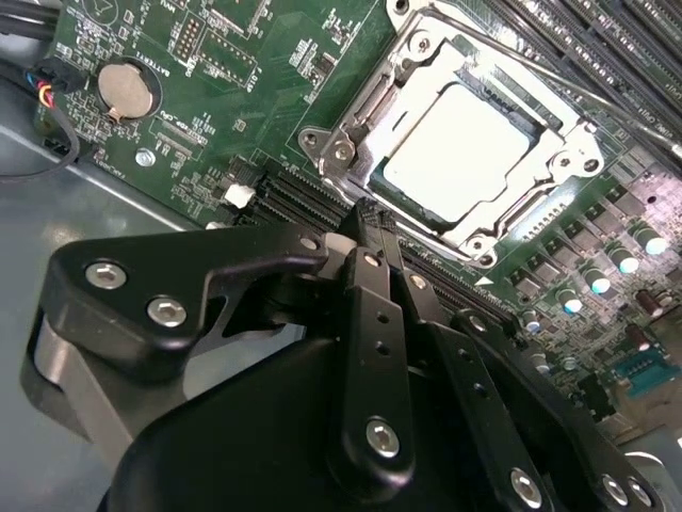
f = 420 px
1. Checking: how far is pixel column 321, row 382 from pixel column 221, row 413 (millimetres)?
20 millimetres
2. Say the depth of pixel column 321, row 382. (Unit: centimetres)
7.7 centimetres
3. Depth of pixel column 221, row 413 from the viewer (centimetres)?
6.2 centimetres
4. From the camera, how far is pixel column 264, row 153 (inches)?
6.7 inches
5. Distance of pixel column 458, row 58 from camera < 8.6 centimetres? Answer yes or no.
no
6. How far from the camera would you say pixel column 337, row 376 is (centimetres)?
7.6 centimetres
